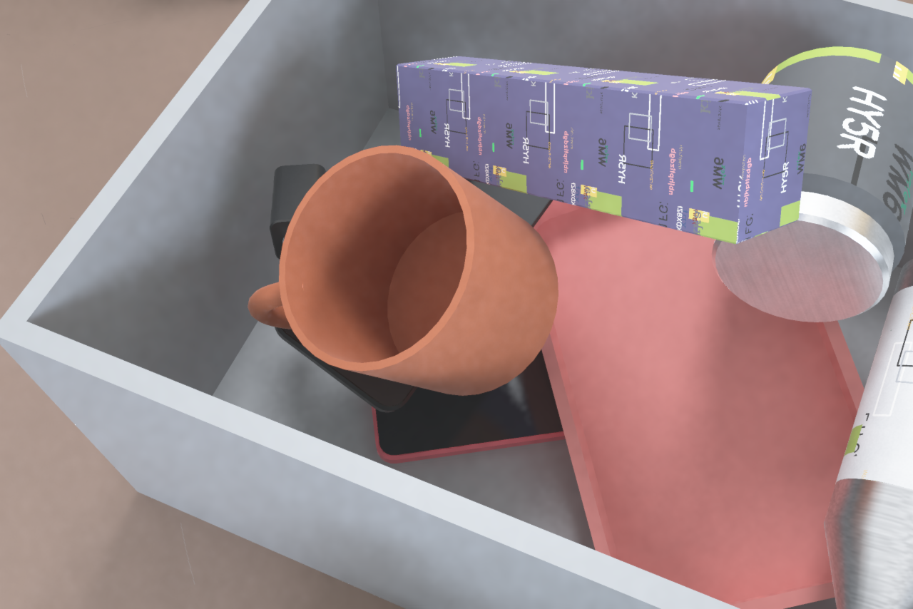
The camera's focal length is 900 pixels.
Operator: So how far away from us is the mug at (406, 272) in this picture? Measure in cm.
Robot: 41.5
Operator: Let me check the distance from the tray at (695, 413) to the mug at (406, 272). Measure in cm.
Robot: 15.9
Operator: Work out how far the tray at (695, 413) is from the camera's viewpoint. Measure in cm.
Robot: 44.3
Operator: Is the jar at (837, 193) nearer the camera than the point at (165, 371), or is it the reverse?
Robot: jar at (837, 193)
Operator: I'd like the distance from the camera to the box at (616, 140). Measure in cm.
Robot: 32.8
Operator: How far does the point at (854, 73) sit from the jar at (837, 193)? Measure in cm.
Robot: 6.4
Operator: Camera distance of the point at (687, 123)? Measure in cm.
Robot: 30.2
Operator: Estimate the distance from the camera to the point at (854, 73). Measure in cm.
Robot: 37.4
